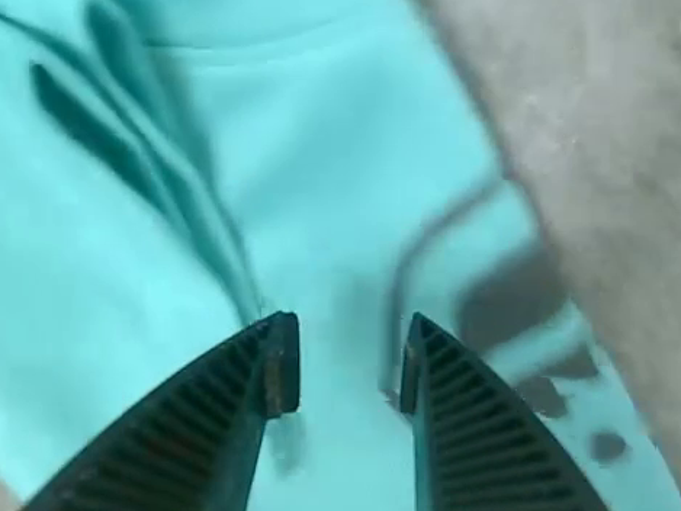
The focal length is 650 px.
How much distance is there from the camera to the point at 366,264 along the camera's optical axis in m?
0.149

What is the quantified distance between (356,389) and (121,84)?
0.088 metres

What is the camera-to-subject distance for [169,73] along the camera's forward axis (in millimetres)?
136

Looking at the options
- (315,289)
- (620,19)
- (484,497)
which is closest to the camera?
(484,497)

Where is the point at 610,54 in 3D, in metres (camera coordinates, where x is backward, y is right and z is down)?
(-0.133, 0.055, -0.041)

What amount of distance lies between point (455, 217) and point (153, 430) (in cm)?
8.0

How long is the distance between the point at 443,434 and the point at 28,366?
105mm

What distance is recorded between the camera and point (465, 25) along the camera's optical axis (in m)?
0.130

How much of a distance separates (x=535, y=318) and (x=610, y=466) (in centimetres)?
5.0

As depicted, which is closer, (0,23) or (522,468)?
(522,468)

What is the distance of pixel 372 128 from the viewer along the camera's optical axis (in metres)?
0.137

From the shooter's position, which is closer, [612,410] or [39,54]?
[39,54]

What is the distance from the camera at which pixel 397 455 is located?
16.8 centimetres

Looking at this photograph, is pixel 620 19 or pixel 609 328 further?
pixel 609 328

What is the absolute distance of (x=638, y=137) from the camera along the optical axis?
140 millimetres

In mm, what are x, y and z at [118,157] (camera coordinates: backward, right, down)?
(-145, -49, -22)

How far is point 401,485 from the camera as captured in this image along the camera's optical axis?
0.171 meters

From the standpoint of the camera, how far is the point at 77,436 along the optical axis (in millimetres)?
160

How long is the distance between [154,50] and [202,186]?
0.098 feet

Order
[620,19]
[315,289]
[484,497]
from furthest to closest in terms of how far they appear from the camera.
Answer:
[315,289] → [620,19] → [484,497]

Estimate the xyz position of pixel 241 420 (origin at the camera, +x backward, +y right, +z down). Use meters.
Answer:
(-0.103, -0.015, 0.025)

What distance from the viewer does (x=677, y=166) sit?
14.3cm

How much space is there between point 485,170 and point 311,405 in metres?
0.070
